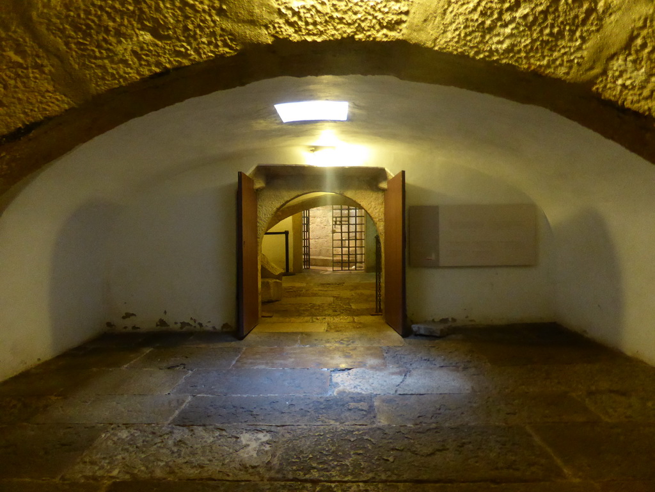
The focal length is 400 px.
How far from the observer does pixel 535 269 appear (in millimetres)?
4895

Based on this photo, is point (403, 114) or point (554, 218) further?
point (554, 218)

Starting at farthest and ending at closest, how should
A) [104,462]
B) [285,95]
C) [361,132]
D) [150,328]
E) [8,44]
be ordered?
[150,328] > [361,132] > [285,95] > [104,462] > [8,44]

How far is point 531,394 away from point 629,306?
1.60m

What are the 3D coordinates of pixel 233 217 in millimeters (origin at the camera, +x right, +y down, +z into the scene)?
(-1157, -351, 4879)

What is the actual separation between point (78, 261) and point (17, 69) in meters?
3.50

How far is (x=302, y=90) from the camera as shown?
2.83 m

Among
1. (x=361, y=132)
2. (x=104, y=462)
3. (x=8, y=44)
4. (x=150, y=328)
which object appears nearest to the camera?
(x=8, y=44)

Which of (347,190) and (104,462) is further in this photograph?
(347,190)

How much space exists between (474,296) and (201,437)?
3.66 m

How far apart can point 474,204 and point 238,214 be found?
2858mm

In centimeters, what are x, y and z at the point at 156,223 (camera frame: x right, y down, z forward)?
(-211, -28, 486)

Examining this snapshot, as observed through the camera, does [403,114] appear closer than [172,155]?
Yes

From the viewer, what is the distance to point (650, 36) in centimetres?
128

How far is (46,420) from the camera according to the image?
8.46 ft

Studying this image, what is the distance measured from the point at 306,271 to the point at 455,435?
1009 centimetres

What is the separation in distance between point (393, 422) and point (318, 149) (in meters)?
3.23

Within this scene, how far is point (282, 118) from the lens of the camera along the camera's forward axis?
11.7ft

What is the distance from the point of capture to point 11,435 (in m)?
2.38

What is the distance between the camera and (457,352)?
3.96 meters

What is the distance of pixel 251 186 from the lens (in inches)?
192

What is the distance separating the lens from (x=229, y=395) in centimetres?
297

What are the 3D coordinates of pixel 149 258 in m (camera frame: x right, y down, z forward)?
(-2.20, 0.15, 4.87)
